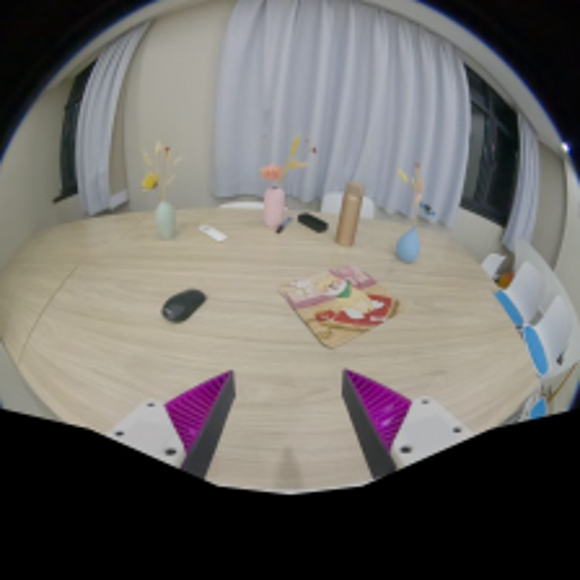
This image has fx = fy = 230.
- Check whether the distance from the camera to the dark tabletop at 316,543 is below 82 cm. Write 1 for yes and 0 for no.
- I can't tell, because I don't see any dark tabletop.
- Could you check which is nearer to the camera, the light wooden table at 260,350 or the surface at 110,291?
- The light wooden table at 260,350.
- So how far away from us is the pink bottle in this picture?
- 72.5 cm.
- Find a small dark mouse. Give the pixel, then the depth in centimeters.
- 182,304, 42.4 cm
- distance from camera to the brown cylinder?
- 67.0 cm.
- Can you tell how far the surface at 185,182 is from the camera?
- 120.0 cm.
